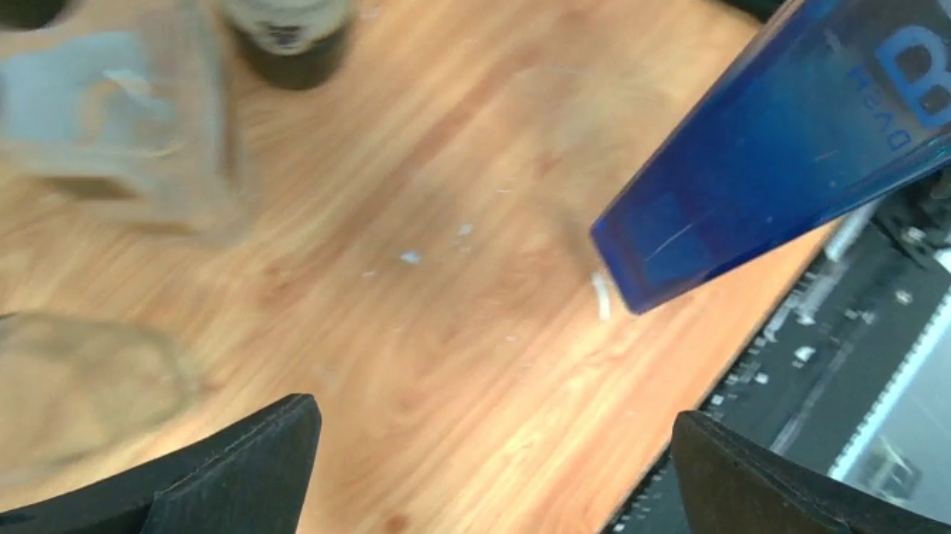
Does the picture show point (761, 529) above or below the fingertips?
below
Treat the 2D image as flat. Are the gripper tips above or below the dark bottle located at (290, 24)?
below
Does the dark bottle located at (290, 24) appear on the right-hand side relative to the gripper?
no
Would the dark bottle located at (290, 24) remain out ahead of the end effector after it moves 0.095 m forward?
yes
